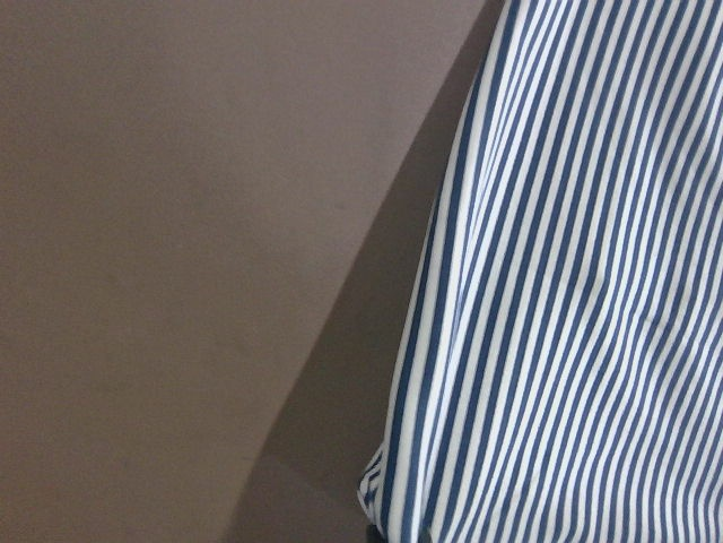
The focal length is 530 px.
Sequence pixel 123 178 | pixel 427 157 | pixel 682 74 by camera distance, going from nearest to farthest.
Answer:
pixel 123 178
pixel 427 157
pixel 682 74

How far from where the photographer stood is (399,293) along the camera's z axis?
0.602 feet

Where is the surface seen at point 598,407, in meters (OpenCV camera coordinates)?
(0.091, 0.051, 0.202)

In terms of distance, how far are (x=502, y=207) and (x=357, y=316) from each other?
65 millimetres

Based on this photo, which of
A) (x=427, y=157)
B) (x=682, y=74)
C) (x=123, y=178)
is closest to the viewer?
(x=123, y=178)

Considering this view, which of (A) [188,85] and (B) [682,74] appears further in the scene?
(B) [682,74]

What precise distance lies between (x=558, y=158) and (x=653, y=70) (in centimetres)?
5.4

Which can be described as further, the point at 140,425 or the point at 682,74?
the point at 682,74

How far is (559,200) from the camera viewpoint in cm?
19.4

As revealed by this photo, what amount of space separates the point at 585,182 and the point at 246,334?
0.14m

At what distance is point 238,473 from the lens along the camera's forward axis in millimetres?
175

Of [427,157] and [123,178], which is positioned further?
[427,157]

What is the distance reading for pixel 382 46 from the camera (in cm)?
17.6

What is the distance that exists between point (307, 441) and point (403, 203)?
88 millimetres

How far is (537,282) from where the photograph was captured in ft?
0.63

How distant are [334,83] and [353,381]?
3.97 inches

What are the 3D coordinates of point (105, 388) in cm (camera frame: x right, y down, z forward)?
(-8.0, 3.6, 16.4)

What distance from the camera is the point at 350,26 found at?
174mm

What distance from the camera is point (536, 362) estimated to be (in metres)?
0.19

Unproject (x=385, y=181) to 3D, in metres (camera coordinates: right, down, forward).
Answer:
(0.008, -0.032, 0.180)

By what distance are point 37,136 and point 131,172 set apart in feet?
0.09

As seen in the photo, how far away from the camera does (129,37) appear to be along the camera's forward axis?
0.522 ft

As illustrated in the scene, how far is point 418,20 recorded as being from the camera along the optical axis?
0.18 metres
